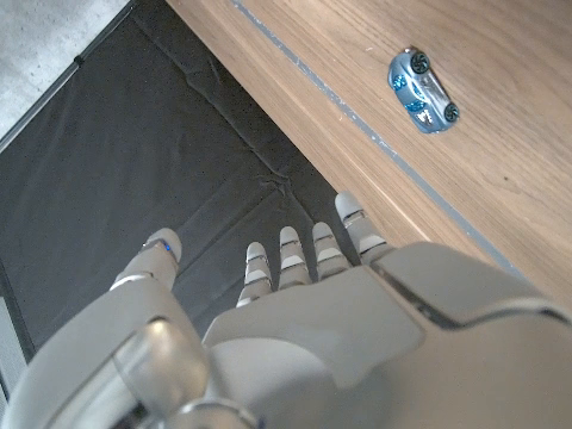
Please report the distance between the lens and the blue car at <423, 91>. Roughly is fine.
About 22 centimetres.
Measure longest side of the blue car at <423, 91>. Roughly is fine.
About 7 centimetres.
